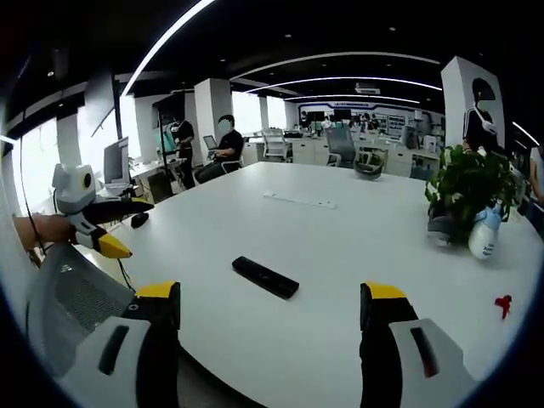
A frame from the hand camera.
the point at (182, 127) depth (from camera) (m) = 2.22
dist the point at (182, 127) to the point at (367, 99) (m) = 5.37
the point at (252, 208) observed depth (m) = 0.64
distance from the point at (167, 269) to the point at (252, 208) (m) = 0.36
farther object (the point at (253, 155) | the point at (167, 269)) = point at (253, 155)
